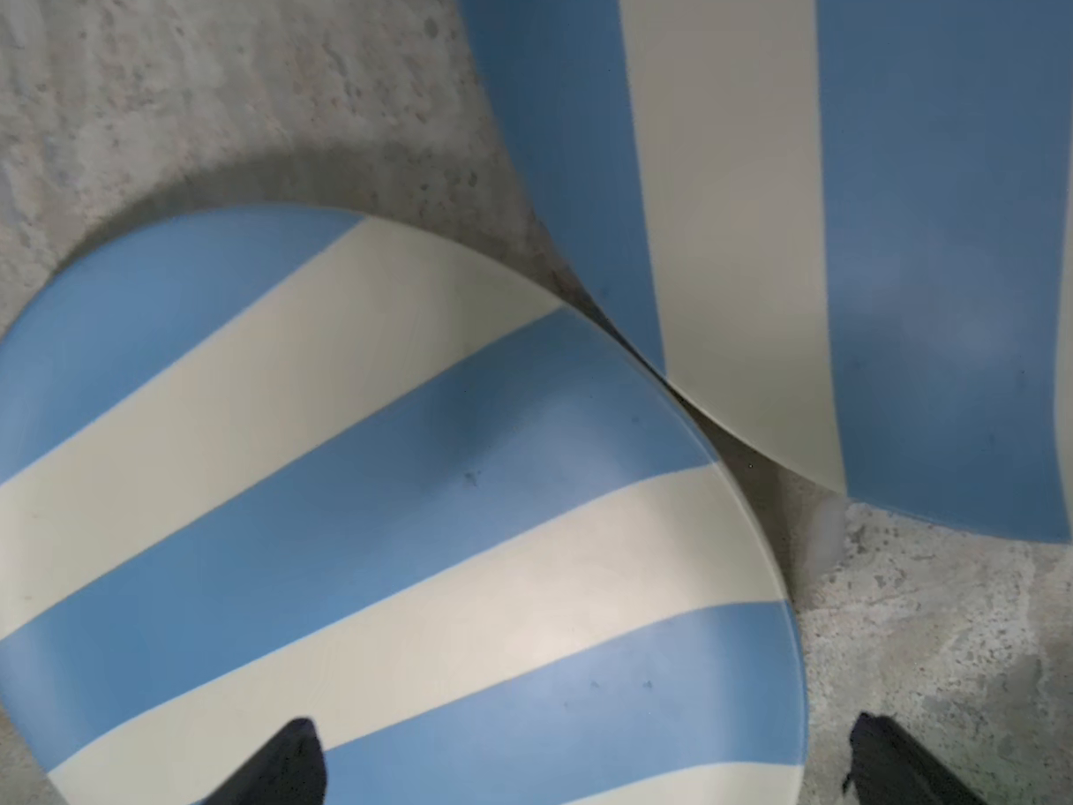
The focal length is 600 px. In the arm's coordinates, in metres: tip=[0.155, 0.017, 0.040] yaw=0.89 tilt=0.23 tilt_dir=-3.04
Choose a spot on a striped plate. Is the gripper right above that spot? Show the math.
Striped plate: at (334, 487)
Spot straight below the gripper: (609, 605)
Offset right in the image ≈ -0.062 m
Offset up in the image ≈ 0.021 m
Image right, in the arm's axes = (cos(yaw), sin(yaw)) = (cos(0.89), sin(0.89)) = (0.629, 0.777)
Image up, in the arm's axes = (-sin(yaw), cos(yaw)) = (-0.777, 0.629)
Move = offset right × image right + offset up × image up = -0.062 × (0.629, 0.777) + 0.021 × (-0.777, 0.629) = (-0.055, -0.035) m
New position = tip + move = (0.155, 0.017) + (-0.055, -0.035) = (0.100, -0.018) m
Length of the move = √((-0.055)² + (-0.035)²) = 0.065 m
Lined up (within 0.02 m)? 0.065 ≥ 0.02, so no
